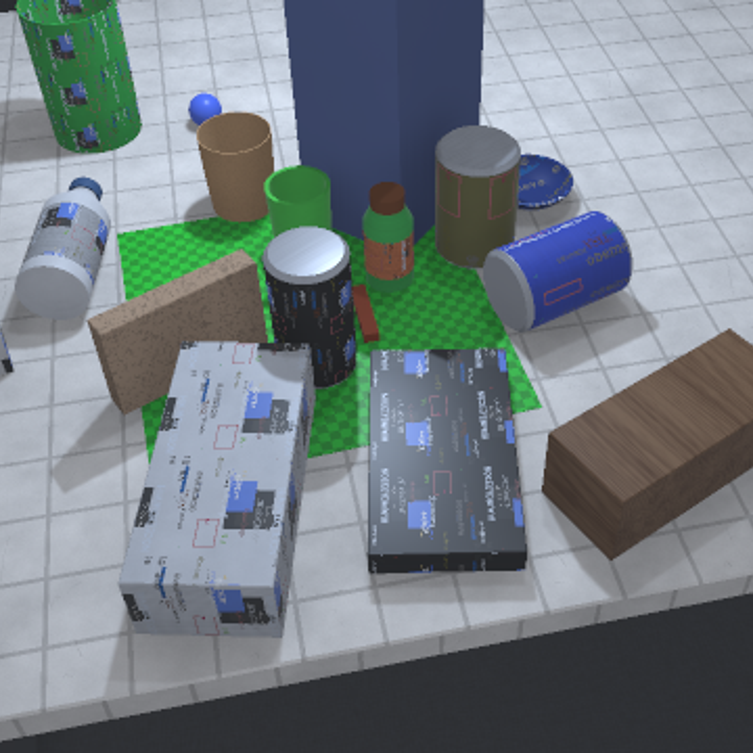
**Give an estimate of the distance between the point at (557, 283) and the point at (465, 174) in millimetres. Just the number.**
122

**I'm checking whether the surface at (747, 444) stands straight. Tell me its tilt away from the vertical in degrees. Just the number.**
0

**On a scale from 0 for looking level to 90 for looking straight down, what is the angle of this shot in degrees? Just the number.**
46

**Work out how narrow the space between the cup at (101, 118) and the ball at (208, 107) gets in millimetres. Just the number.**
52

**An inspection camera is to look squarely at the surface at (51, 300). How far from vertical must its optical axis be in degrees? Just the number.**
90

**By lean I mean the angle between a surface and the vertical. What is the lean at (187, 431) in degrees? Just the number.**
90

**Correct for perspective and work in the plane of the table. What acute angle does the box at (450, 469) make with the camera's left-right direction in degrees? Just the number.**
90

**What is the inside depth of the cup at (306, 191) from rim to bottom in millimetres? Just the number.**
63

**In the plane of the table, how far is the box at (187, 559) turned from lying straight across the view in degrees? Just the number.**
86

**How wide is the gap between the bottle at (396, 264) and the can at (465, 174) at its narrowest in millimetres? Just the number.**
30

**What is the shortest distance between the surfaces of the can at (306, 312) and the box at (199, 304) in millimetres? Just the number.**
17

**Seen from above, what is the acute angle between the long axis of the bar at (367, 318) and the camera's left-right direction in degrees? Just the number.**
78

